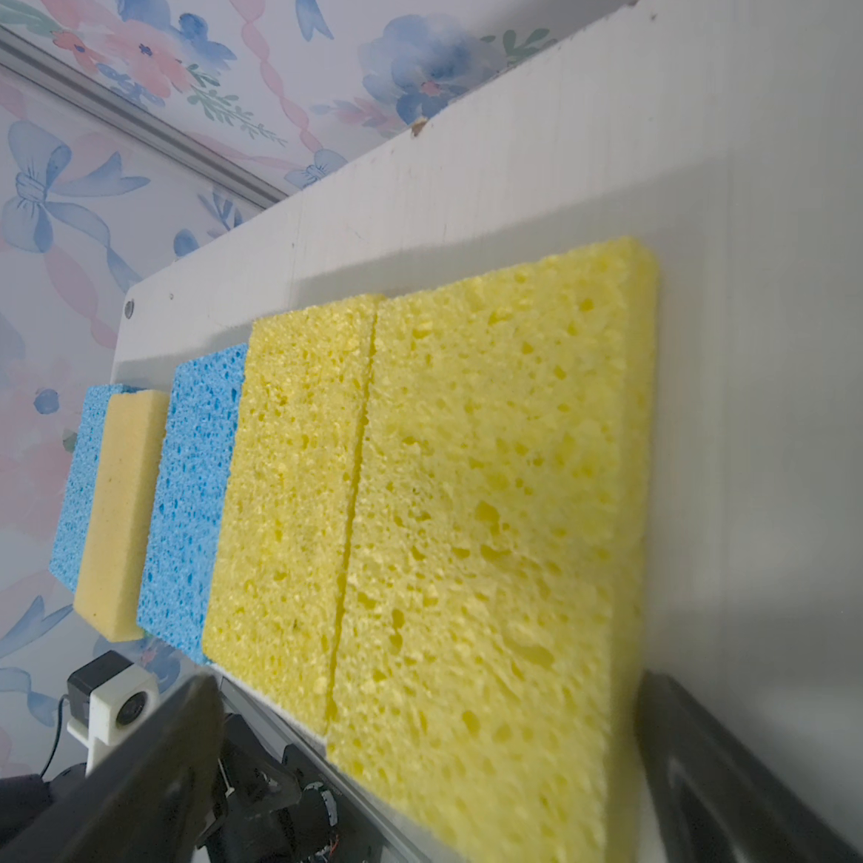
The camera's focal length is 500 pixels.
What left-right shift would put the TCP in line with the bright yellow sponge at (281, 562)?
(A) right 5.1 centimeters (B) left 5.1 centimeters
(B)
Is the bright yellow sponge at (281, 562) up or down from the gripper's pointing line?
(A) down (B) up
(A)
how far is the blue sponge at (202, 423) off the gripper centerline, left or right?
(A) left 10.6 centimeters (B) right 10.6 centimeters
(A)
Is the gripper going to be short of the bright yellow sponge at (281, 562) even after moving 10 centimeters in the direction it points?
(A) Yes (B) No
(B)
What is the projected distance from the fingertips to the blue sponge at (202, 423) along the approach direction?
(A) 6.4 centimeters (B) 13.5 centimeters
(B)
